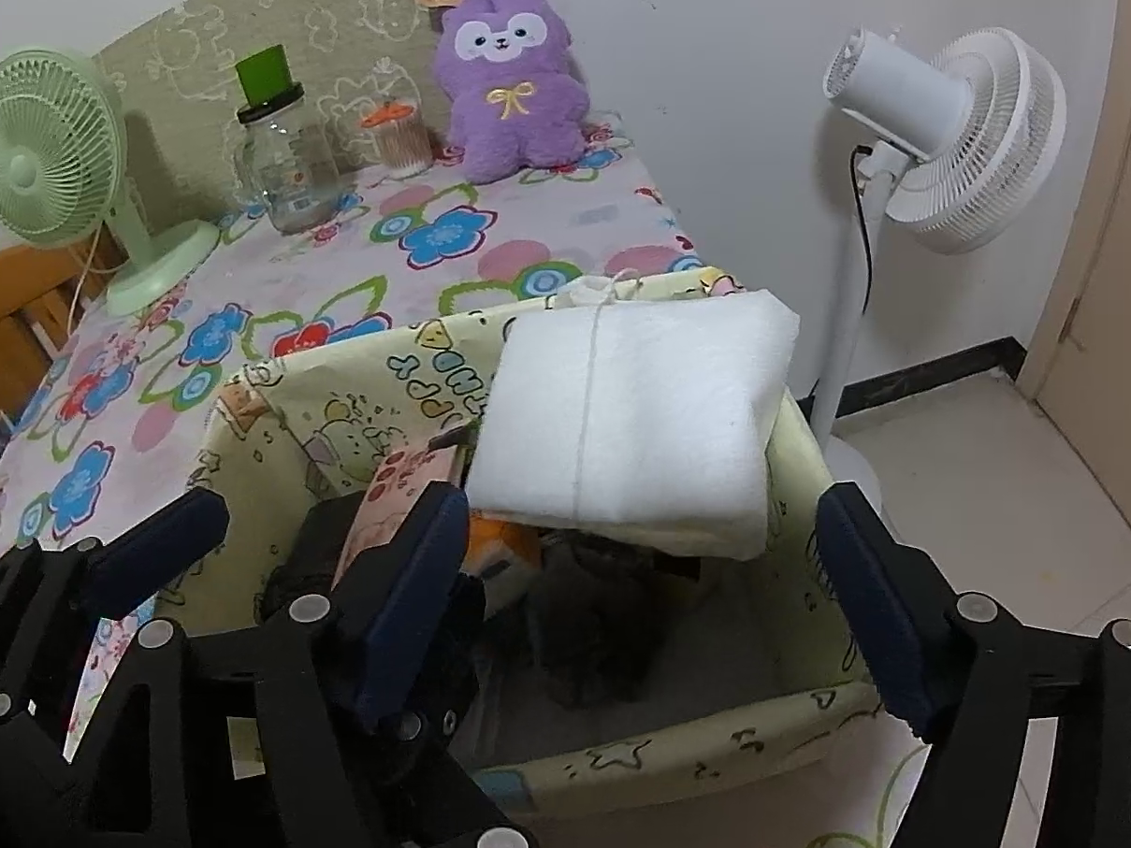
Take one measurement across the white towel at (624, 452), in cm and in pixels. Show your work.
True size ~ 6.3 cm
Edge pixels: (612, 536), (648, 302)
Apparent size = sqrt((648 - 612)**2 + (536 - 302)**2) = 237 px
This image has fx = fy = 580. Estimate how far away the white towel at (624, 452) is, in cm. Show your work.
Distance from the camera = focal length * true size / apparent size = 580 * 6.3 / 237 = 15.4 cm
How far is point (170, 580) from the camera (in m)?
0.10
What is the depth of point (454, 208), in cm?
48.2
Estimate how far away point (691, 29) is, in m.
0.60
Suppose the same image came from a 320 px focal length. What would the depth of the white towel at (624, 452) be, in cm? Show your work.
Distance from the camera = focal length * true size / apparent size = 320 * 6.3 / 237 = 8.5 cm
